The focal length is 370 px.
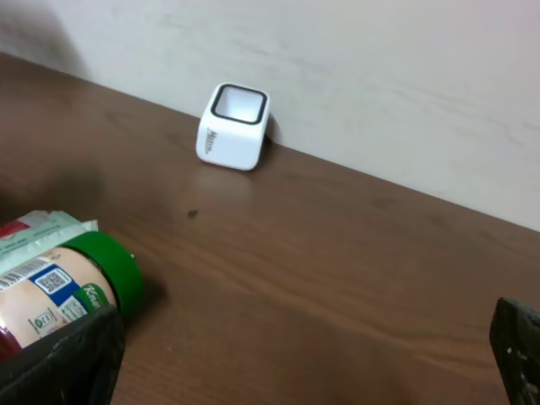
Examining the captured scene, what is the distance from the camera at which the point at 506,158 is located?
1.689 feet

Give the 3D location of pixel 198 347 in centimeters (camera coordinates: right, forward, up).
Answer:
(-5.2, 27.3, -10.6)

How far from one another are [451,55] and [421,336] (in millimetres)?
379

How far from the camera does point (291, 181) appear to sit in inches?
20.30

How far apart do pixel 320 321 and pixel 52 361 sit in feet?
0.86

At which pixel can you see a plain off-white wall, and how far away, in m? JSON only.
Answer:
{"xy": [451, 91], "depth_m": 0.498}

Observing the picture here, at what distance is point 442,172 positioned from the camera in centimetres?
55.4

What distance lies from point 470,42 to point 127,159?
0.48m

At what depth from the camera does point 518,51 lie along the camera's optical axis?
0.45 m

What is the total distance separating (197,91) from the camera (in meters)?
0.62

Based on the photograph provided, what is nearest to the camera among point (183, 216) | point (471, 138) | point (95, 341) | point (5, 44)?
point (95, 341)

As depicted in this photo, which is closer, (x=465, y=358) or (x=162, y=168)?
(x=465, y=358)

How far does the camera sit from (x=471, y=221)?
527 millimetres

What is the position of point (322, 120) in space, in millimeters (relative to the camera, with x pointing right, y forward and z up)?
(84, 576, 130)

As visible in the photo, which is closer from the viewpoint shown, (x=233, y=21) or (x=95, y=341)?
(x=95, y=341)

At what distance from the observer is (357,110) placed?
0.55m

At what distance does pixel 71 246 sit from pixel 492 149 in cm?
54.4

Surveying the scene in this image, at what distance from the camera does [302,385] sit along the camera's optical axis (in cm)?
26.1
